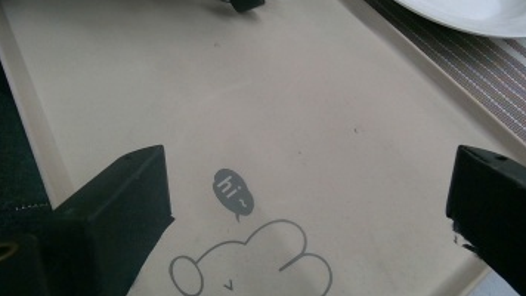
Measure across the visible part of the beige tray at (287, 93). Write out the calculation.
True size ≈ 30.9 cm
Edge pixels: (31, 142), (520, 142)
Apparent size = 520 − 31 = 489 px
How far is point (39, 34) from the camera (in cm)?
23.4
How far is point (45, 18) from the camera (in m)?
0.24
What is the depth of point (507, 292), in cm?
17.7
